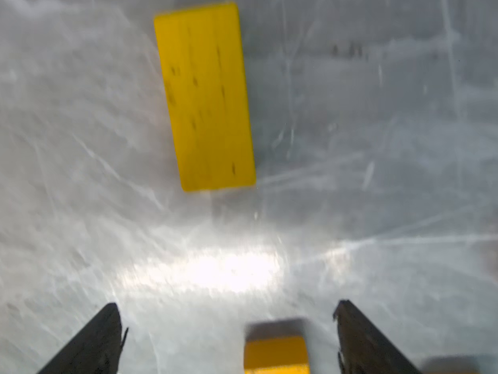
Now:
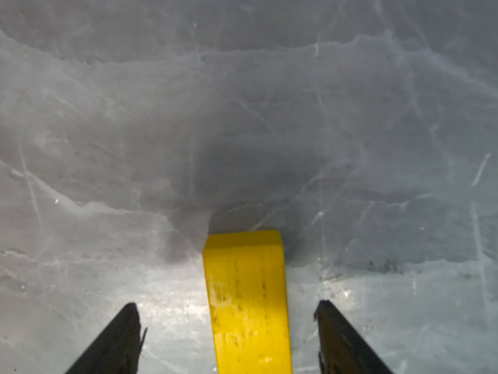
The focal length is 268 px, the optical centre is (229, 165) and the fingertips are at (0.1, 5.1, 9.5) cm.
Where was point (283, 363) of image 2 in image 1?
[243, 144]
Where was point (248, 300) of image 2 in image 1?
[203, 72]
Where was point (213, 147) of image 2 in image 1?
out of view
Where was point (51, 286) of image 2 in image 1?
[9, 103]
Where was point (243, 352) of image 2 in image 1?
[201, 136]
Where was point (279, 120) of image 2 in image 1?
out of view
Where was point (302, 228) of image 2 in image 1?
[263, 10]
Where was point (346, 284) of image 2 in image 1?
[310, 75]
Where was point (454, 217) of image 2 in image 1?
out of view
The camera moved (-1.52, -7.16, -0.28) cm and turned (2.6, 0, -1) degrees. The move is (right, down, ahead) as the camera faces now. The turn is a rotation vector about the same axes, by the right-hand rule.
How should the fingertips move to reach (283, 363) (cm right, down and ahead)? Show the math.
Match in image 1: (243, 144)
Lens distortion: small
Without the rotation = (243, 144) rotated by (-2.6, 0, 1) degrees = (243, 156)
Parallax in y = 156 - 363 = -207 px
Pixels from centre = 156 - 165 = -9 px
Depth = (focal length * move down - pixels from centre * move ahead) / parallax = (268 * (-7.16) - (-9) * (-0.28)) / (-207) = (-1918.88 - 2.52) / (-207) = -1921.4 / (-207) = 9.3 cm
Right of the camera: about 1.9 cm
Down from the camera: about 6.4 cm
Offset = (right, down, depth) - fingertips = (1.9, 6.4, 9.3) - (0.1, 5.1, 9.5) = (1.8, 1.3, -0.2) cm
Between the fingers? maybe
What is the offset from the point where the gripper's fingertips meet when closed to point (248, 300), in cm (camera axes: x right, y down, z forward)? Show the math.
Match in image 1: (203, 72)
Lens distortion: small
Without the rotation = (203, 72) rotated by (-2.6, 0, 1) degrees = (205, 85)
Parallax in y = 85 - 300 = -215 px
Pixels from centre = 85 - 165 = -80 px
Depth = (focal length * move down - pixels from centre * move ahead) / parallax = (268 * (-7.16) - (-80) * (-0.28)) / (-215) = (-1918.88 - 22.4) / (-215) = -1941.28 / (-215) = 9.0 cm
Right of the camera: about 0.6 cm
Down from the camera: about 4.3 cm
Offset = (right, down, depth) - fingertips = (0.6, 4.3, 9.0) - (0.1, 5.1, 9.5) = (0.5, -0.8, -0.5) cm
Between the fingers? yes
